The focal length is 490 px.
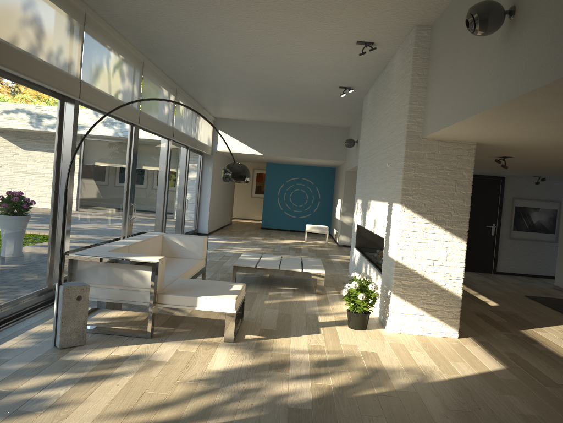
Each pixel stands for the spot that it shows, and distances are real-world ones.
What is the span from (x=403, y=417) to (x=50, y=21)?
427 cm

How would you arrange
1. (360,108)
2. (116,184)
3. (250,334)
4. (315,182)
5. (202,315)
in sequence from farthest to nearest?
1. (315,182)
2. (360,108)
3. (116,184)
4. (250,334)
5. (202,315)

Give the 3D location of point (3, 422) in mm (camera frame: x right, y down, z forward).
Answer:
(-1462, 1137, 2560)

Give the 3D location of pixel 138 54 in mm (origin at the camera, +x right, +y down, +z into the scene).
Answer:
(-1930, -2024, 6571)

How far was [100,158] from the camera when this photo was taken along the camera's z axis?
19.1 ft

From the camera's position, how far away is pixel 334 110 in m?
10.1

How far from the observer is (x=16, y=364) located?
3.32 m

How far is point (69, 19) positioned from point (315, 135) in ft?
27.5

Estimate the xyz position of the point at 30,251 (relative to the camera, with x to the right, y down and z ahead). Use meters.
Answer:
(-2.37, 0.44, 4.60)

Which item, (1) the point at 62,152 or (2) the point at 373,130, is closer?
(1) the point at 62,152

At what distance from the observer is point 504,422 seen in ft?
9.97

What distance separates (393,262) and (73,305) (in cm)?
294

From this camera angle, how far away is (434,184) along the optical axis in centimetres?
482

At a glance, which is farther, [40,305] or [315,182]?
[315,182]

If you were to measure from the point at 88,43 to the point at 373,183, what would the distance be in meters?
3.84

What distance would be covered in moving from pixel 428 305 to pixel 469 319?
1.21 metres

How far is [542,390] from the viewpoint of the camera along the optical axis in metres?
3.63

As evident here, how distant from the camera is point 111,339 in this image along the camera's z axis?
13.2 feet

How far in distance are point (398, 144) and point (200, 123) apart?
6763mm

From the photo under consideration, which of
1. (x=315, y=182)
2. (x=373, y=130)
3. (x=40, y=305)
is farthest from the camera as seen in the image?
(x=315, y=182)

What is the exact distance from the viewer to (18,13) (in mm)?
3852

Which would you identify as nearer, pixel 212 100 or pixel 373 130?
pixel 373 130

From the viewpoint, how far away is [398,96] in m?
5.35
